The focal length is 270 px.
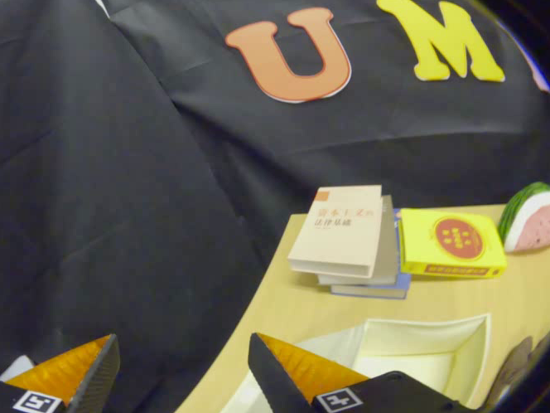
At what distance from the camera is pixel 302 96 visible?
0.744 m

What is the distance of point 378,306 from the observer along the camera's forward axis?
484 mm

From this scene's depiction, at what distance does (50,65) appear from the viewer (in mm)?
477

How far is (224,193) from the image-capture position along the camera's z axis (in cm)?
97.6

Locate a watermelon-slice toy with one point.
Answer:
[534,218]

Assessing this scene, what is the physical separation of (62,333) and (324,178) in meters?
1.018

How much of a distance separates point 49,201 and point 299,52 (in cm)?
87.3

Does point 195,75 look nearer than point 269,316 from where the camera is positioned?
No

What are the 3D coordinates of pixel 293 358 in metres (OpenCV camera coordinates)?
(0.015, 0.082, 0.109)

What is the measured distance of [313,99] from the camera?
742 millimetres

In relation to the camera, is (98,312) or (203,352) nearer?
(98,312)

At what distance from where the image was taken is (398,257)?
0.521 m

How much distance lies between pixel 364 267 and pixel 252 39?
2.492ft

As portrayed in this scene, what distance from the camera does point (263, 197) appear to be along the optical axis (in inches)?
39.11

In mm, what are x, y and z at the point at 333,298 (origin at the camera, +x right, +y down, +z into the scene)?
(138, 218, 540)

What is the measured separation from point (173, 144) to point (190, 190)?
0.188 meters

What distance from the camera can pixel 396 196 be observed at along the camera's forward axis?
0.826 m

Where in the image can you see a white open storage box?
(398,348)

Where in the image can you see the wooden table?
(306, 307)

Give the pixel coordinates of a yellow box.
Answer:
(449, 245)

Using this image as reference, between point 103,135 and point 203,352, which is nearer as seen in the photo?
point 103,135
